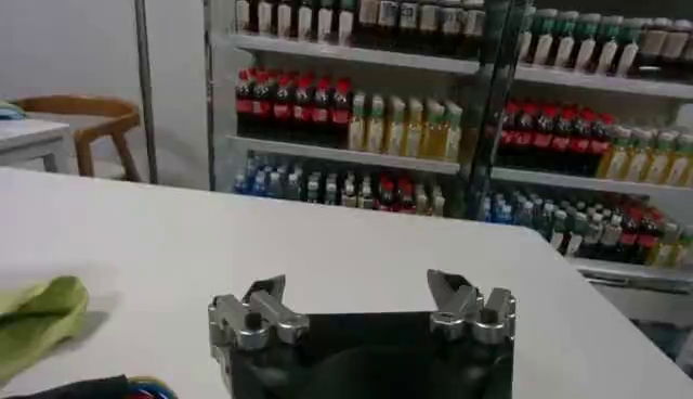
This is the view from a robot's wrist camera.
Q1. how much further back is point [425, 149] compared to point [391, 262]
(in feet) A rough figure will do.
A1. Point [425, 149] is farther from the camera than point [391, 262] by 3 ft.

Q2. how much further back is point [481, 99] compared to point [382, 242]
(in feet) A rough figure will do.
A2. Point [481, 99] is farther from the camera than point [382, 242] by 2 ft.

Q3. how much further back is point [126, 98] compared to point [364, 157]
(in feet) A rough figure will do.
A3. Point [126, 98] is farther from the camera than point [364, 157] by 2 ft.

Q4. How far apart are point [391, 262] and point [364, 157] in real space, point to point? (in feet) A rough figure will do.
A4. The segment joining point [391, 262] and point [364, 157] has a length of 3 ft.

